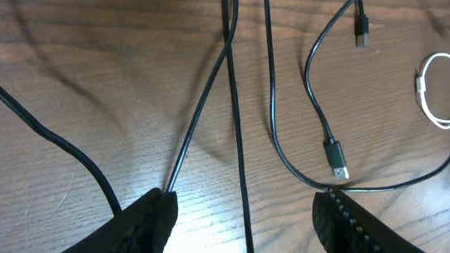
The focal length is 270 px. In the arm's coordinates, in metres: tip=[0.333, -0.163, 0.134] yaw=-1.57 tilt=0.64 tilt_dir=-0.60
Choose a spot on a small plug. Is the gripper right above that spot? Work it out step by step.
Small plug: pixel (332, 146)
Where the gripper would land: (180, 157)
Gap right in the picture ≈ 0.151 m
Gap up in the picture ≈ 0.007 m
Picture right, in the arm's axes = (cos(yaw), sin(yaw)) = (cos(-1.57), sin(-1.57)) = (0.001, -1.000)
Picture up, in the arm's axes = (-sin(yaw), cos(yaw)) = (1.000, 0.001)
Move = gap right * picture right + gap up * picture up = 0.151 * (0.001, -1.000) + 0.007 * (1.000, 0.001) = (0.007, -0.151) m
Target = tip + move = (0.333, -0.163) + (0.007, -0.151) = (0.340, -0.314) m
Distance to move = sqrt(0.007^2 + (-0.151)^2) = 0.151 m
Lined up (within 0.02 m)? 0.151 >= 0.02, so no
